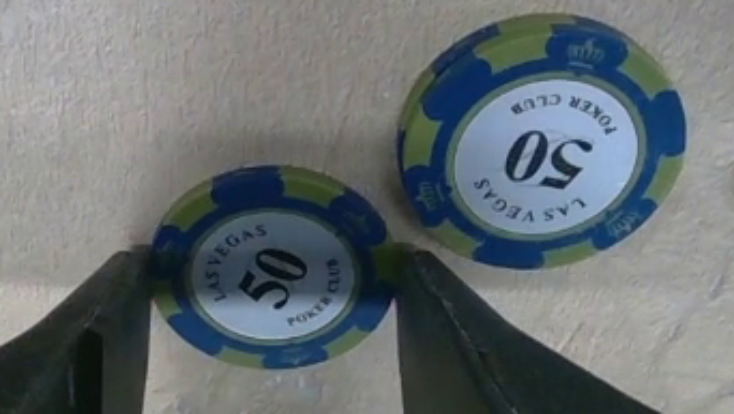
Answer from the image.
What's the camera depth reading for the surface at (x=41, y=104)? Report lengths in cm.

13.2

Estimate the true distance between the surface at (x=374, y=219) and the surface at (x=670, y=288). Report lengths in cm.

5.2

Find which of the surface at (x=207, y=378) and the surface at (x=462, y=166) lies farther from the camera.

surface at (x=207, y=378)

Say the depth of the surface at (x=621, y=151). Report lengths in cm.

13.6

